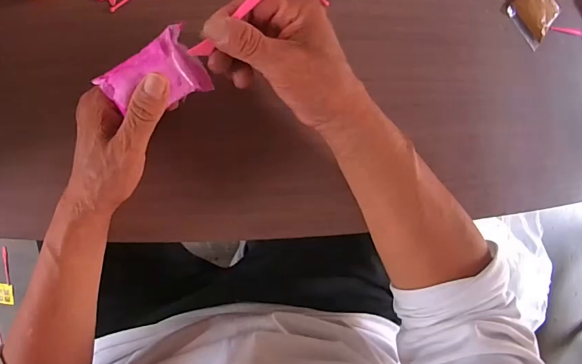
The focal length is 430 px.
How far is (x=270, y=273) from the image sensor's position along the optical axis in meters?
0.501

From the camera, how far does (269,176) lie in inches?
14.14

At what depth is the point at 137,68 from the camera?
0.860 feet

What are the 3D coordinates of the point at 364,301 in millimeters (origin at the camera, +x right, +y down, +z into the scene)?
(90, 138, 480)

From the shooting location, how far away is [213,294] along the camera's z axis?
1.529 ft

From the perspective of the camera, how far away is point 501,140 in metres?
0.393

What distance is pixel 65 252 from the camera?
27.7 cm

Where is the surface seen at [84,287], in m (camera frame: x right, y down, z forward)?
(-0.160, 0.088, 0.302)

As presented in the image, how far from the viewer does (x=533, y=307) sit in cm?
75.6

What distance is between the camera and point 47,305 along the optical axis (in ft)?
0.917

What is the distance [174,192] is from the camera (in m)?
0.351

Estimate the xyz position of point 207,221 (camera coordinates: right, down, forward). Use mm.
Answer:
(-71, 35, 360)
